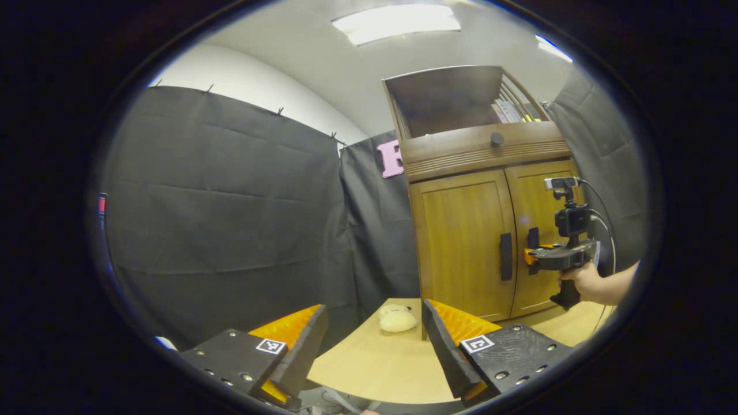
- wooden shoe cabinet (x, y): (x=478, y=230)
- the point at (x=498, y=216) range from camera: 38 centimeters.
